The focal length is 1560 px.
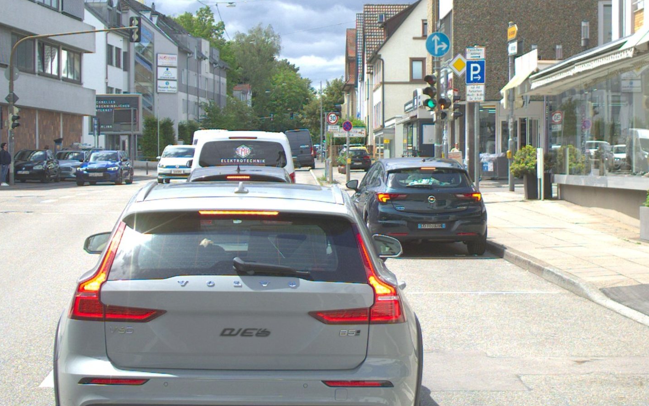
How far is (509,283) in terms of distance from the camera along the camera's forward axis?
19.4 m

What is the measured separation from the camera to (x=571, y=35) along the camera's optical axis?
54739mm

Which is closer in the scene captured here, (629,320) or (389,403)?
(389,403)

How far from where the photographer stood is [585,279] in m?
18.6

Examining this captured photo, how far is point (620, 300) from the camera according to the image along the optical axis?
1710 cm

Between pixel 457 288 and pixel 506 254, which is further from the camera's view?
pixel 506 254

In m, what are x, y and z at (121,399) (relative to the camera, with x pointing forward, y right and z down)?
(7.16, -0.93, 0.89)

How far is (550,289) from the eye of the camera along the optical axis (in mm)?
18675

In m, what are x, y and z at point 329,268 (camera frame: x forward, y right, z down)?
(8.96, 0.03, 0.37)

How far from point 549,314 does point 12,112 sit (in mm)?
59615

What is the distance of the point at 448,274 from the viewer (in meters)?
20.6

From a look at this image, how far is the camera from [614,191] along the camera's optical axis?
30873 mm

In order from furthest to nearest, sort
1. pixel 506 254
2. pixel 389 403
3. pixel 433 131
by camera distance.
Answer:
pixel 433 131 → pixel 506 254 → pixel 389 403

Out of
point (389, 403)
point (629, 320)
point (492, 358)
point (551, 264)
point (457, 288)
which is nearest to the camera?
point (389, 403)

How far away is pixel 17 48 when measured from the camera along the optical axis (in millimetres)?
73181

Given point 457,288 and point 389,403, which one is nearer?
point 389,403

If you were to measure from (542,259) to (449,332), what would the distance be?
7.25 metres

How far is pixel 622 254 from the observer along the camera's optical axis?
2145cm

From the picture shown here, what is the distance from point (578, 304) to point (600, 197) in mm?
16107

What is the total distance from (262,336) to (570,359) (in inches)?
238

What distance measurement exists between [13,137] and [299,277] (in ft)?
216

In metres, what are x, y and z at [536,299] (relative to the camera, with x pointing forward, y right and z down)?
(17.59, 2.38, 1.07)

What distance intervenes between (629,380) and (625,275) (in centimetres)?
729
